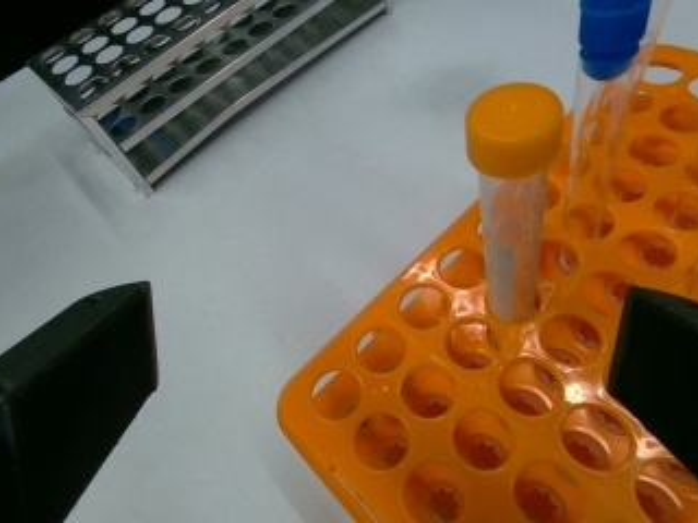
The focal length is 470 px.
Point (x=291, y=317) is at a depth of 9.6 inches.
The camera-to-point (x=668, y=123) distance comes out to 8.1 inches.
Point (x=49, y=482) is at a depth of 2.4 inches.
